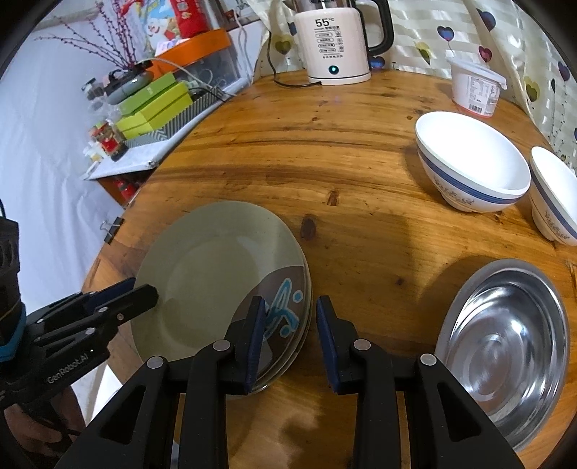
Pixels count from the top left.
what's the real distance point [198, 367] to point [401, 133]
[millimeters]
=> 304 millimeters
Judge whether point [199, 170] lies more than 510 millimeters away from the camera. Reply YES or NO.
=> NO
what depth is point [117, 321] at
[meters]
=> 0.111 meters
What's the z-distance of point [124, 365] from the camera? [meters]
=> 0.156 meters
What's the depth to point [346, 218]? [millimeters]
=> 183 millimeters
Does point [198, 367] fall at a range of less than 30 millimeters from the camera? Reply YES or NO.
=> NO
